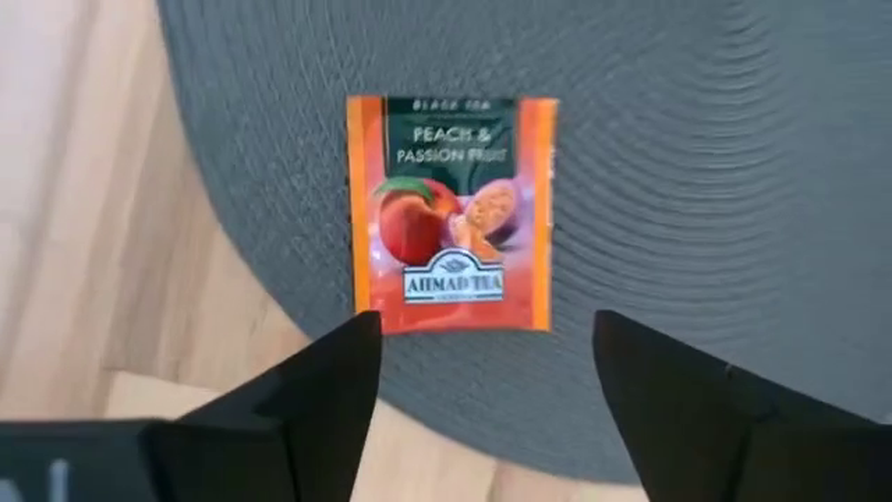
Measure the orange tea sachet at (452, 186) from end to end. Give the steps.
Actual span ≈ 7.5 cm
Edge pixels: (452, 99), (452, 329)
Apparent span = 329 - 99 = 230 px
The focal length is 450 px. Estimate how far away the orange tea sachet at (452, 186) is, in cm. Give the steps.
Distance = focal length * actual span / apparent span = 450 * 7.5 / 230 = 14.7 cm
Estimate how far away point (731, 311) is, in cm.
16.9
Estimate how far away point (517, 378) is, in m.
0.160
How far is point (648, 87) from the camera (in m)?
0.156
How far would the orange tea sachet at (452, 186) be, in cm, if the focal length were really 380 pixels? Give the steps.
Distance = focal length * actual span / apparent span = 380 * 7.5 / 230 = 12.4 cm
